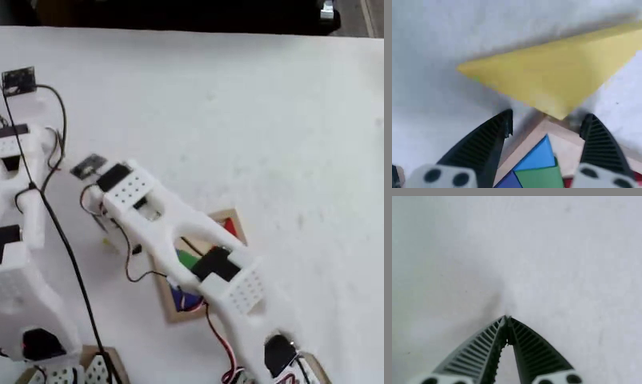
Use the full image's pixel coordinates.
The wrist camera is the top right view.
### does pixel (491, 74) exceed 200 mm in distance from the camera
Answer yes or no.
no

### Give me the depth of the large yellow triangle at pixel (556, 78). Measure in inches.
That's 4.9 in.

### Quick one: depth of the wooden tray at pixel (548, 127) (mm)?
Roughly 146 mm.

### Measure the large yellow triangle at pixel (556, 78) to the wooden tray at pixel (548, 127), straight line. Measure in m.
Best guess: 0.045 m.

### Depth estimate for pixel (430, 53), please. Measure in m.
It's 0.129 m away.

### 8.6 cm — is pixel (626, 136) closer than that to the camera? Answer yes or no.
no

